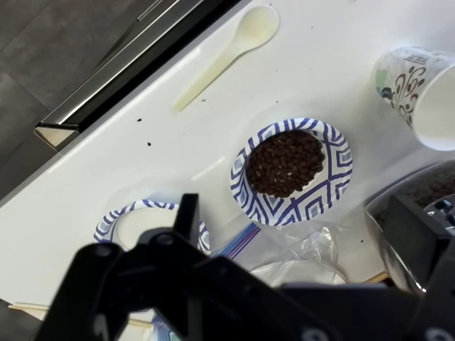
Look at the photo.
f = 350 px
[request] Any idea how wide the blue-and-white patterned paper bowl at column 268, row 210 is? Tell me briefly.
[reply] 15cm or so.
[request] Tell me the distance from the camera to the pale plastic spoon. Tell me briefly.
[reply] Its depth is about 36cm.
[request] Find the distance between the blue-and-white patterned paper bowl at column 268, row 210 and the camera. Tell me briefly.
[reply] Close to 46cm.
